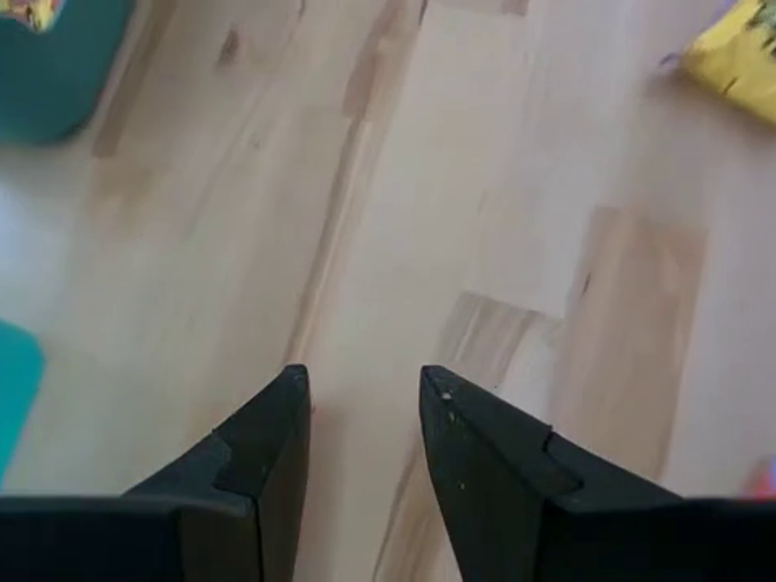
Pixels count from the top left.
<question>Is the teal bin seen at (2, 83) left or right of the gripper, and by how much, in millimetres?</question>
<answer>128 mm left.</answer>
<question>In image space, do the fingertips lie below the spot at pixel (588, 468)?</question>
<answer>No.</answer>
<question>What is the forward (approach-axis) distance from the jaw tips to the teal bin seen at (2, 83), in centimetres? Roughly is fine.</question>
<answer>11 cm forward.</answer>
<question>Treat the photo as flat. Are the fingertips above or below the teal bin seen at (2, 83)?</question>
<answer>Below.</answer>
